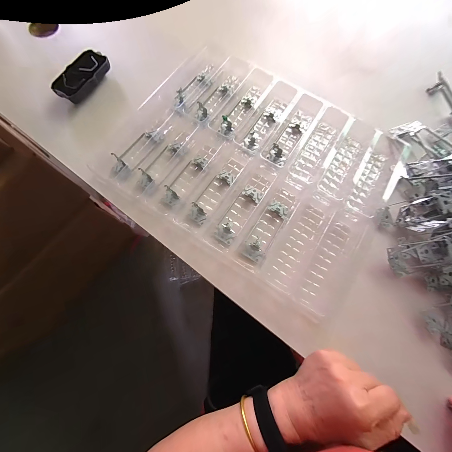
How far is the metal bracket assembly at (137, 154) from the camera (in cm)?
35.3
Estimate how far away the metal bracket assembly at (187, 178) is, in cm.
34.5
